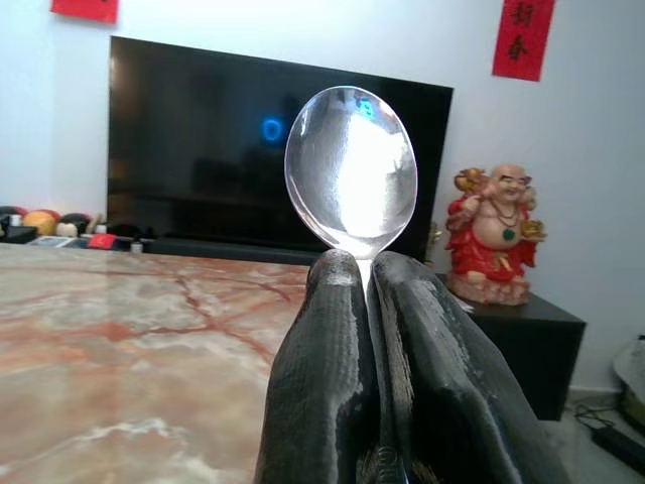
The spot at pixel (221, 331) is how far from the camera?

I'd estimate 487 millimetres.

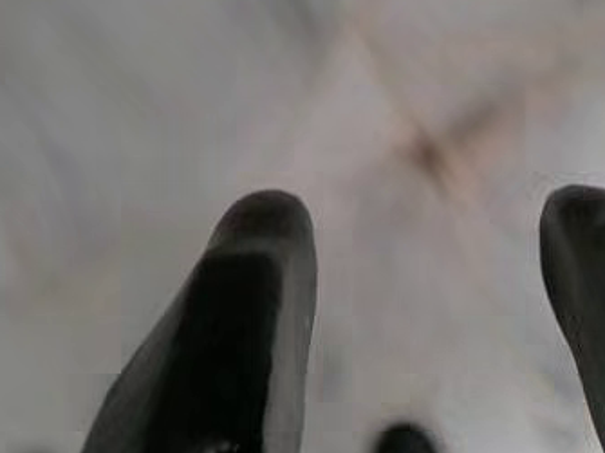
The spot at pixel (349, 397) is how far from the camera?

I'd estimate 626 millimetres.

